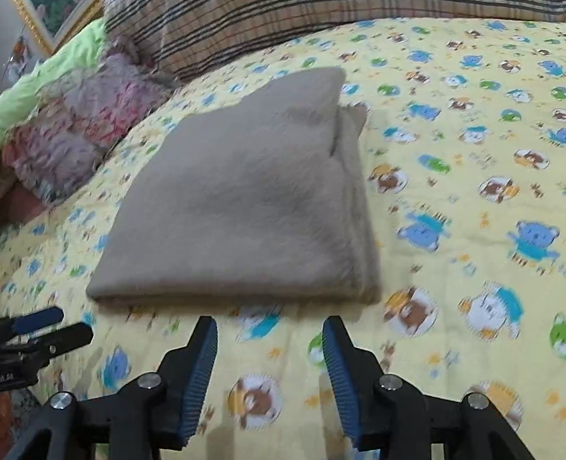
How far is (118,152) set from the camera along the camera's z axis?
0.58 m

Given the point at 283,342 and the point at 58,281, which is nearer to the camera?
the point at 283,342

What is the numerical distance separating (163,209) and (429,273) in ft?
0.65

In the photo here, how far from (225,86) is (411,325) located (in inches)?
20.23

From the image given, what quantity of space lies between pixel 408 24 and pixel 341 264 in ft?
1.53

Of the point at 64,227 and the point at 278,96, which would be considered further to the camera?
the point at 64,227

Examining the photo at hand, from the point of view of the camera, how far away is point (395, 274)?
180 millimetres

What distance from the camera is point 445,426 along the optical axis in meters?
0.06

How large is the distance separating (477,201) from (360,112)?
170 millimetres

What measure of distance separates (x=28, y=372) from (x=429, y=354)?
0.23m

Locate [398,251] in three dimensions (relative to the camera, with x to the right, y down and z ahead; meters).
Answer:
(0.076, 0.013, 0.191)

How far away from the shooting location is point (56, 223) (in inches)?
18.97

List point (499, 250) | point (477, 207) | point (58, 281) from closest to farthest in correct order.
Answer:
point (499, 250) < point (477, 207) < point (58, 281)

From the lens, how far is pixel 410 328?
15.1 centimetres

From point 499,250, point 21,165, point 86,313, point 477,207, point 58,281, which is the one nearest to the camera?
point 499,250

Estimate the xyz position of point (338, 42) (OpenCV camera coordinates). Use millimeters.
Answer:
(94, -311, 435)

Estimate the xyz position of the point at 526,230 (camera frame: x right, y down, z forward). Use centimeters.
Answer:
(15.4, -0.2, 14.8)

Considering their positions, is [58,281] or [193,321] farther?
[58,281]

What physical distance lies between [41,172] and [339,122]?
2.148 feet

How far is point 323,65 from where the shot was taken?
0.42 metres

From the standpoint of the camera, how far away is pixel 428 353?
0.442 ft

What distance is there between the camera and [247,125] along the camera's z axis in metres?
0.26

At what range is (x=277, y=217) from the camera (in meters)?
0.19
